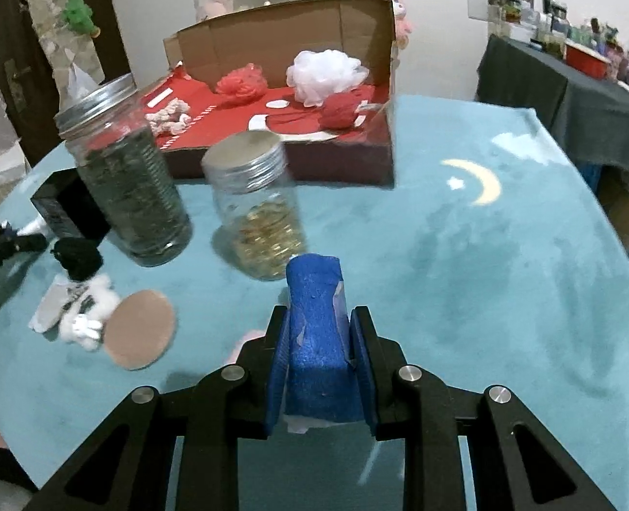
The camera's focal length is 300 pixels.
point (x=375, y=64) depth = 14 in
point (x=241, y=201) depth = 5 in
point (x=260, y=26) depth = 14 in
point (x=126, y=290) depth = 7 in
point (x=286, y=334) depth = 4 in
